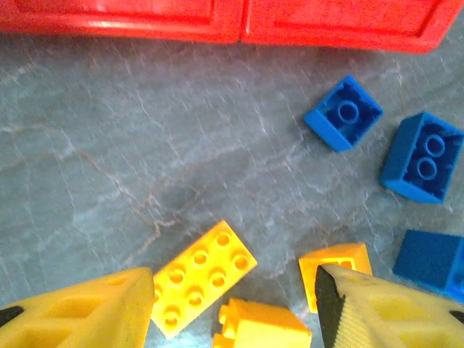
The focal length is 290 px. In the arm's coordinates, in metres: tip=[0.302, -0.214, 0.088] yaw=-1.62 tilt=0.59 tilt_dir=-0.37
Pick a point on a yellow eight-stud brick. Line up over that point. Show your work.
Yellow eight-stud brick: at (201, 279)
Going straight down, the gripper lands at: (209, 249)
Error right in the image: about -0.004 m
Error up in the image: about -0.016 m
Image right, in the arm's axes = (cos(yaw), sin(yaw)) = (cos(-1.62), sin(-1.62)) = (-0.049, -0.999)
Image up, in the arm's axes = (-sin(yaw), cos(yaw)) = (0.999, -0.049)
Move = error right * image right + error up * image up = -0.004 * (-0.049, -0.999) + (-0.016) * (0.999, -0.049) = (-0.016, 0.005) m
Goal = tip + move = (0.302, -0.214) + (-0.016, 0.005) = (0.286, -0.209) m
Length of the move = sqrt((-0.016)^2 + 0.005^2) = 0.017 m
Already lined up (within 0.02 m)? 0.017 < 0.02, so yes
